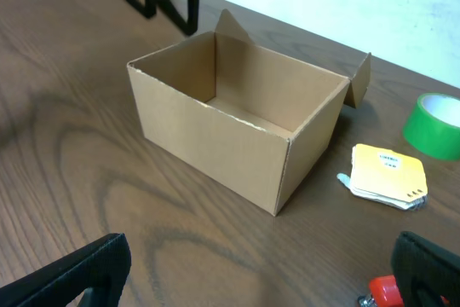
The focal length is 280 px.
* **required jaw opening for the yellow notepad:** 3.1 inches
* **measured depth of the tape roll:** 13.6 inches
